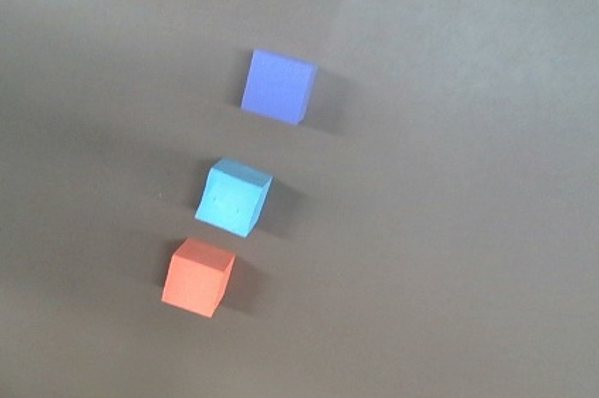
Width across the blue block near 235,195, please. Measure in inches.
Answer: I'd put it at 2.6 in.
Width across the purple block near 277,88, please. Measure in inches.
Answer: I'd put it at 2.6 in.
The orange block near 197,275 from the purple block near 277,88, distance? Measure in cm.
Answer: It's about 22.9 cm.
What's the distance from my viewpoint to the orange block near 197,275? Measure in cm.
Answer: Close to 62.3 cm.
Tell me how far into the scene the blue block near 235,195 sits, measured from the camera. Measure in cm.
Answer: It's about 58.8 cm away.
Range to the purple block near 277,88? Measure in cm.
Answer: It's 54.7 cm away.
